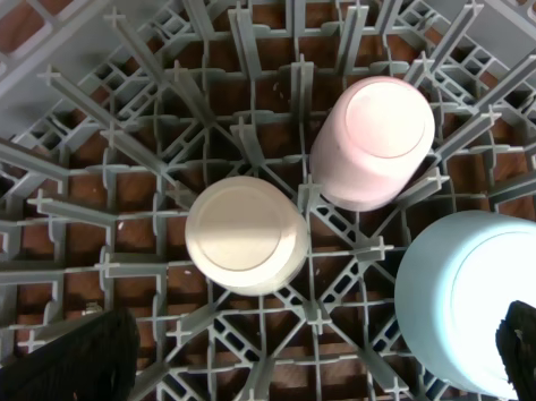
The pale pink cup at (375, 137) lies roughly 0.132 metres from the fingertips.
